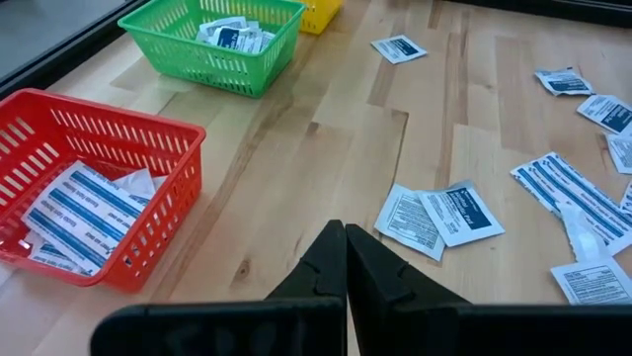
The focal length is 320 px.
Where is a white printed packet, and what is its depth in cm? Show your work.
Position in the image: (405, 222)
Opposite edges: (384, 206), (438, 232)
Apparent span = sqrt((438 - 384)^2 + (232 - 206)^2) = 60 px
True span: about 4.3 cm
Distance from the camera = focal length * true span / apparent span = 320 * 4.3 / 60 = 22.9 cm
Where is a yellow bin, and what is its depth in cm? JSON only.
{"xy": [310, 26], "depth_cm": 39.6}
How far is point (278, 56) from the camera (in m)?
0.32
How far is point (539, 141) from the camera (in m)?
0.30
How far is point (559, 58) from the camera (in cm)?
38.6
